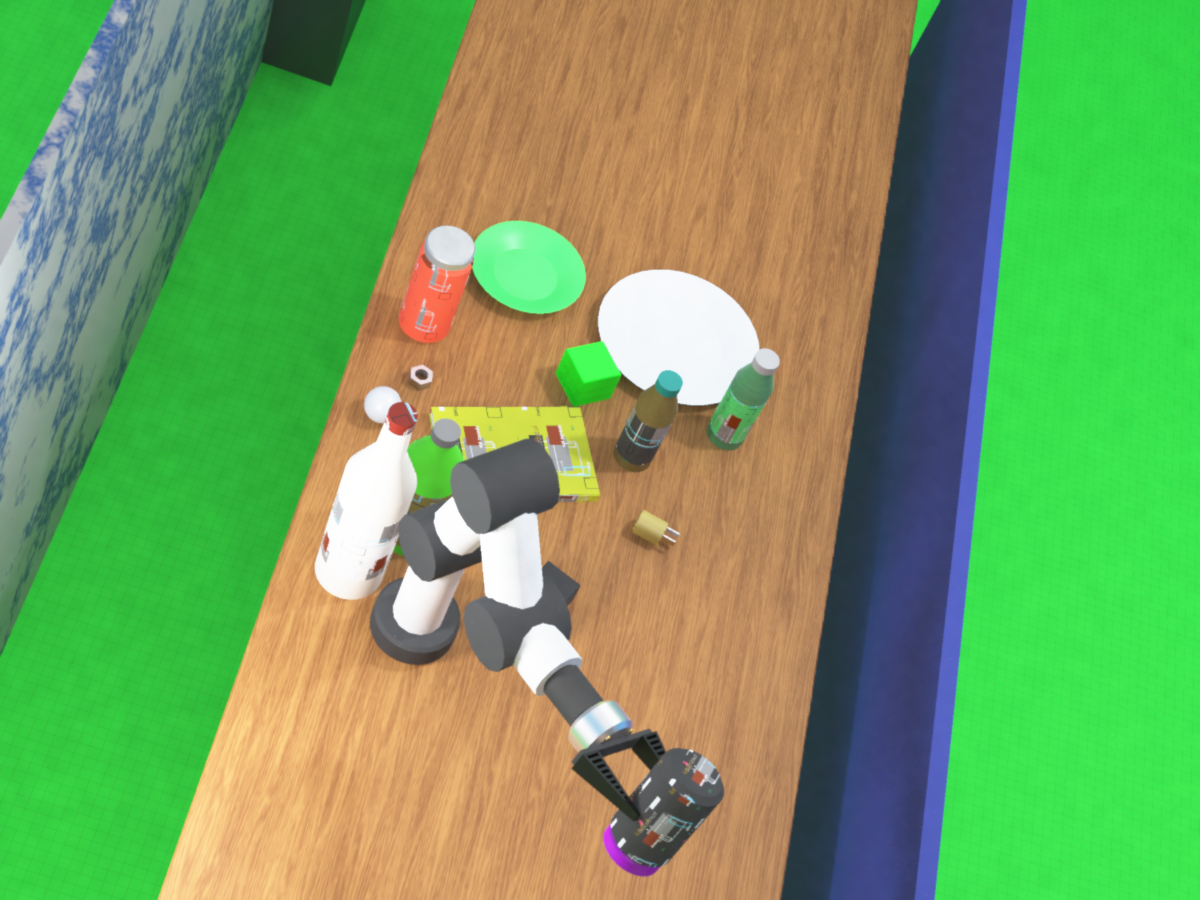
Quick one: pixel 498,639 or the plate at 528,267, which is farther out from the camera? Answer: plate at 528,267
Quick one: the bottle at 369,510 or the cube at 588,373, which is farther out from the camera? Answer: cube
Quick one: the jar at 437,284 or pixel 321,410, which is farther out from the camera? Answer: pixel 321,410
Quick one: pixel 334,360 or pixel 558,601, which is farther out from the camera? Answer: pixel 334,360
